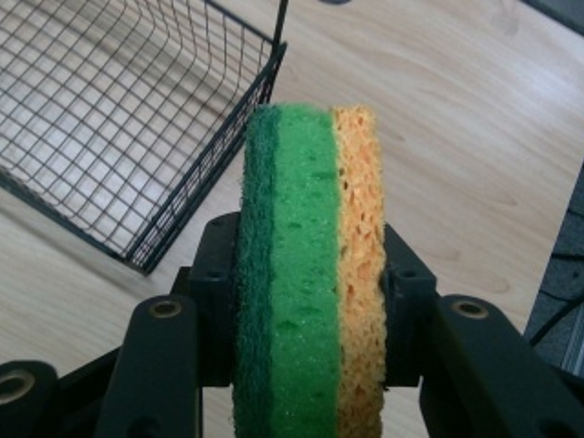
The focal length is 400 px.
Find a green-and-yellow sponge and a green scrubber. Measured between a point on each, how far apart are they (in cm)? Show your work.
Green-and-yellow sponge: at (311, 327), depth ≈ 6.8 cm
Green scrubber: at (289, 354), depth ≈ 6.7 cm
Offset across the image ≈ 0.6 cm
Depth offset = 6.8 - 6.7 = 0.1 cm
Total distance = √(offset across the image² + depth offset²) = √(0.6² + 0.1²) = 0.6 cm
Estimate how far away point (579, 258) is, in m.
0.991
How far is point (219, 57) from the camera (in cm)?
29.4
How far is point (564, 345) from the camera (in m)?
0.948
